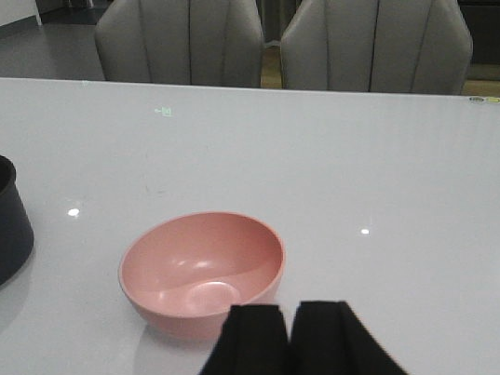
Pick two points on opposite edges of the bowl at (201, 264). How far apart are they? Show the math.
Physical span ≈ 13.0 cm
Edges: (138, 312), (269, 228)
Span in the image = √((269 − 138)² + (312 − 228)²) = 156 px
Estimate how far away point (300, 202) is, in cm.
55.3
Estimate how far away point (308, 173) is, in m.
0.611
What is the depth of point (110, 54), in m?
1.293
